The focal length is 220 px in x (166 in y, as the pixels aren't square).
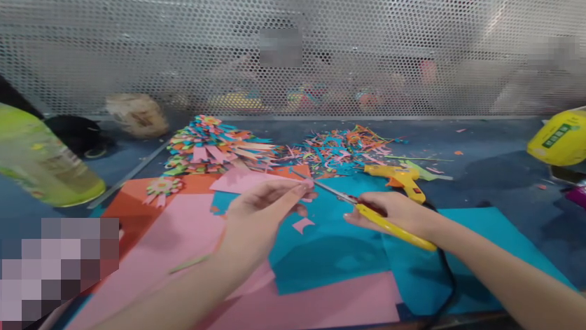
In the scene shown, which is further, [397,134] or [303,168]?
[397,134]

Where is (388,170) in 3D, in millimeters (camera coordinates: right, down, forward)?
(179, 16, 385)

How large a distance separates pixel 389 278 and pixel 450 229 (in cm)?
10.4

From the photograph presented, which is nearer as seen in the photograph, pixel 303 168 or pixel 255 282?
pixel 255 282

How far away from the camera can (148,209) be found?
37.9 centimetres

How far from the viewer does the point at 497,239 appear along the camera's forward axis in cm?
26.4

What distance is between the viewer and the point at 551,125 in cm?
38.2

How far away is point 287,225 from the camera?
0.324 metres

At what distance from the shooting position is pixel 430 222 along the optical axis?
0.214 m

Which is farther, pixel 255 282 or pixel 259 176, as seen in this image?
pixel 259 176

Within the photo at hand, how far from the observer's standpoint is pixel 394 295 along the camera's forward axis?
0.237 metres

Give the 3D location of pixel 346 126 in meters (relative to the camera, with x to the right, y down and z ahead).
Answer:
(0.154, -0.145, 0.601)

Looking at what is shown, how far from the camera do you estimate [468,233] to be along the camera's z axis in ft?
0.669

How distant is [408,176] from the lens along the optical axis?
1.228 feet

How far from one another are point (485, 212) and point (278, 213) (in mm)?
333

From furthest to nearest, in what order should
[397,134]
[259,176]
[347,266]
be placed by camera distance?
[397,134] → [259,176] → [347,266]

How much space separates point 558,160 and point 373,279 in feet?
1.876

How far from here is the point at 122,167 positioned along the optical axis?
488mm

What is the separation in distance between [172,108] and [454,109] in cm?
89.2

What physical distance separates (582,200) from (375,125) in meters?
0.474

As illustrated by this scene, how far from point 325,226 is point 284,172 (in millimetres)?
158

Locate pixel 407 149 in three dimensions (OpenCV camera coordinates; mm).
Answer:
(276, -48, 482)

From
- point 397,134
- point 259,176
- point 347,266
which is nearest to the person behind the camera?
point 347,266
